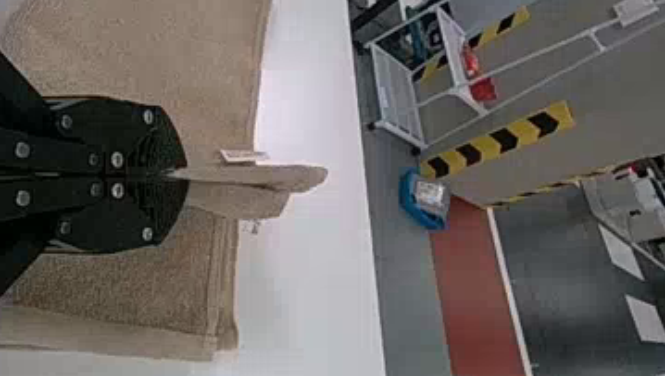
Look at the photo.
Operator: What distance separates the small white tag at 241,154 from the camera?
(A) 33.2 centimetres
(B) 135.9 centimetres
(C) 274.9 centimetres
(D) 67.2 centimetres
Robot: A
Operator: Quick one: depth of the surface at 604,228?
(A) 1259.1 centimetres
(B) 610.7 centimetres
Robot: B
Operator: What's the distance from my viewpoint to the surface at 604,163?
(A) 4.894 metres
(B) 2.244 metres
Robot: B
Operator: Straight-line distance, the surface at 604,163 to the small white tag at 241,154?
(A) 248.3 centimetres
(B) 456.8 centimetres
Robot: A
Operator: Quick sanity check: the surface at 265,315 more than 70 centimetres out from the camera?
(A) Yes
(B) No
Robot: B
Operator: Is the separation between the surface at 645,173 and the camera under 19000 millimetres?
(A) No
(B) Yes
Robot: B
